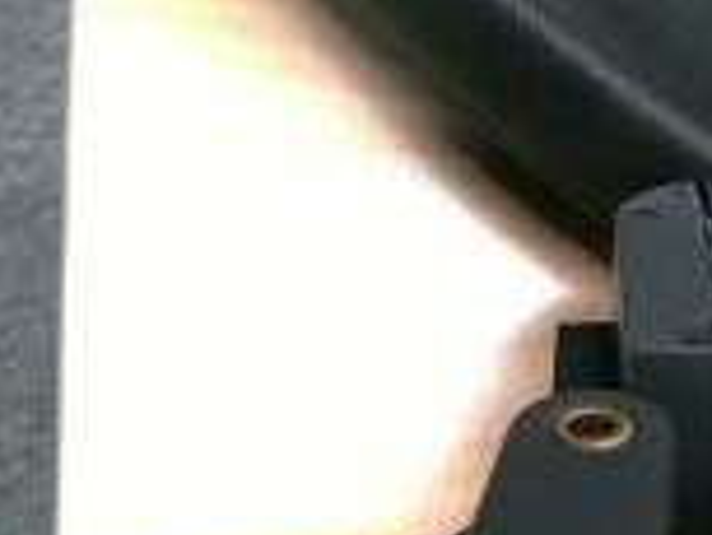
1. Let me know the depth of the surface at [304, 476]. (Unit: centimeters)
Its depth is about 11.3 cm.
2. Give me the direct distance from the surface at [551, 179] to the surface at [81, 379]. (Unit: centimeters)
It's about 5.6 cm.
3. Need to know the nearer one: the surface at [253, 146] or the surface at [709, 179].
The surface at [709, 179], I think.
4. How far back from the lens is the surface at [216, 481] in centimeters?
Looks like 11.3 cm.
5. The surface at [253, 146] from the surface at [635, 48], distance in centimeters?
Around 4.6 cm.
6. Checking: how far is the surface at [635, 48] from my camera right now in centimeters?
Close to 11.7 cm.
